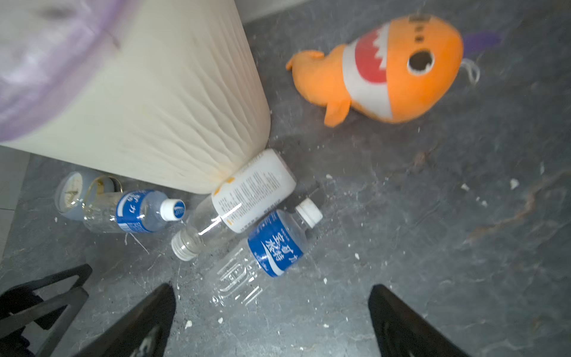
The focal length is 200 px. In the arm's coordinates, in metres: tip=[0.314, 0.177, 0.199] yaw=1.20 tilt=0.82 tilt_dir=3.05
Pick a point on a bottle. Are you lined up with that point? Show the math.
Bottle: at (262, 184)
Where the gripper would land if it went straight down: (310, 262)
Offset right in the picture ≈ -0.046 m
Offset up in the picture ≈ 0.088 m
Picture right, in the arm's axes = (cos(yaw), sin(yaw)) = (cos(1.20), sin(1.20)) = (0.362, 0.932)
Picture up, in the arm's axes = (-sin(yaw), cos(yaw)) = (-0.932, 0.362)
Move = offset right × picture right + offset up × picture up = -0.046 × (0.362, 0.932) + 0.088 × (-0.932, 0.362) = (-0.099, -0.011) m
Target = tip + move = (0.314, 0.177) + (-0.099, -0.011) = (0.215, 0.166) m
Length of the move = √((-0.099)² + (-0.011)²) = 0.100 m
Lined up (within 0.02 m)? 0.100 ≥ 0.02, so no
